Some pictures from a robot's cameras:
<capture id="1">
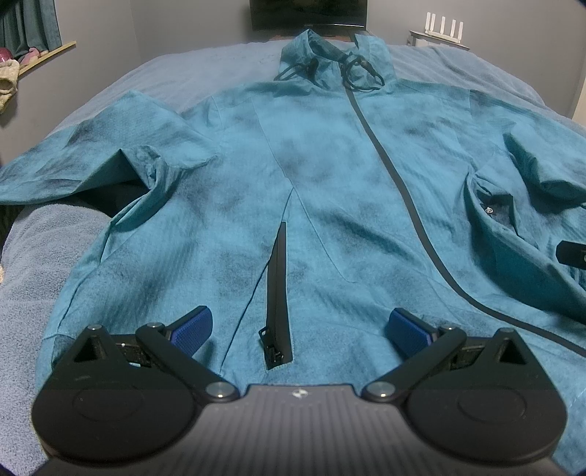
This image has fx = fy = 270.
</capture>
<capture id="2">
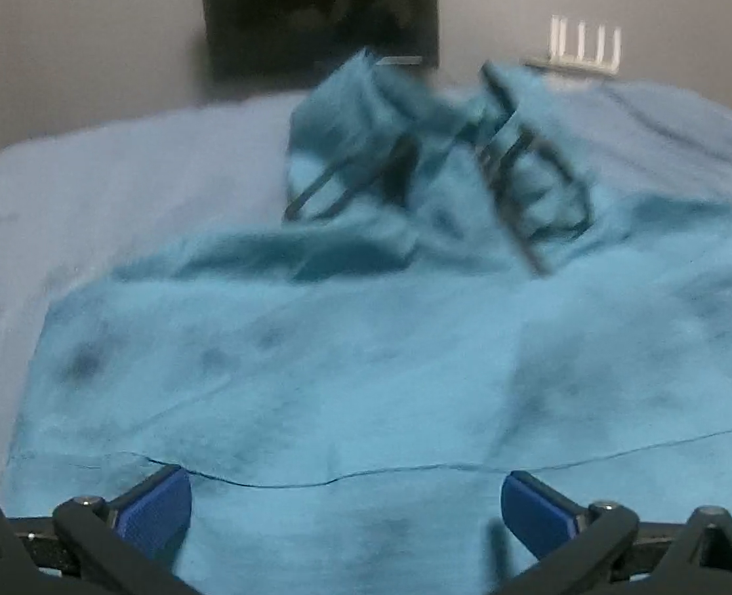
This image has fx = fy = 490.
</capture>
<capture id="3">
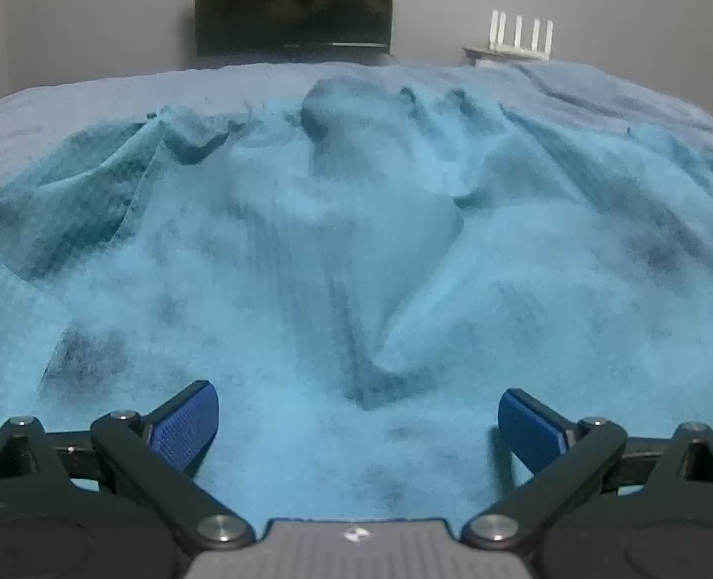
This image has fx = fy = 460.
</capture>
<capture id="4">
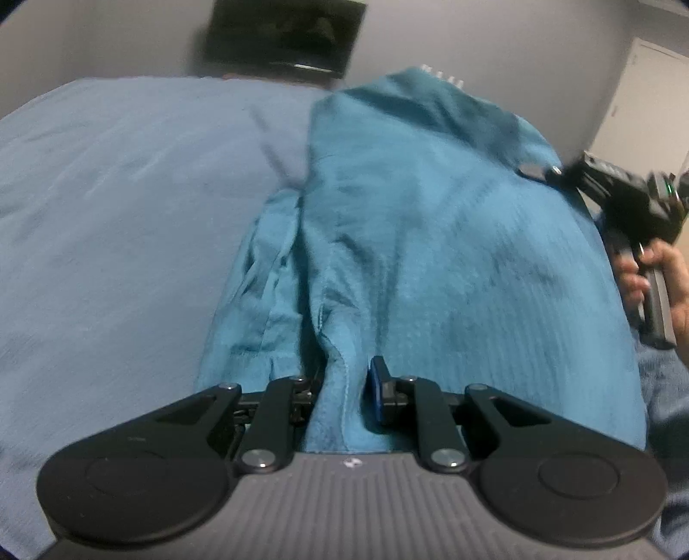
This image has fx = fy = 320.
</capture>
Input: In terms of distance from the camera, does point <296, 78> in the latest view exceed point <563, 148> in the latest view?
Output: Nope.
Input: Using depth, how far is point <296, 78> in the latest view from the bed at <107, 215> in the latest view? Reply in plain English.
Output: roughly 193.8 cm
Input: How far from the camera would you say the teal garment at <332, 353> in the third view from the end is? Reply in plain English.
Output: Looks like 24.2 cm.
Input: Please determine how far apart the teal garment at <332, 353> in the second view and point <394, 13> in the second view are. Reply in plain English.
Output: 188.1 cm or so.
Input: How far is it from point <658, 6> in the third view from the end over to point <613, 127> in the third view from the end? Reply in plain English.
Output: That's roughly 175.1 cm.
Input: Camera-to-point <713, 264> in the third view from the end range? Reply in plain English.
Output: Roughly 31.3 cm.
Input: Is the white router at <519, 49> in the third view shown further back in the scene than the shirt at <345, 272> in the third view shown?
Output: Yep.
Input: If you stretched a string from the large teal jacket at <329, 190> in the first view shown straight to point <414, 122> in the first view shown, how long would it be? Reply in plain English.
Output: 26.5 cm or so.
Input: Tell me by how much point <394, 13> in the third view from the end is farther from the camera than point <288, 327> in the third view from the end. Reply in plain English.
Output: Point <394, 13> in the third view from the end is farther by 145.4 cm.
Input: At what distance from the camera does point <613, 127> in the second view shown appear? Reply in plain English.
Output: Close to 69.9 cm.
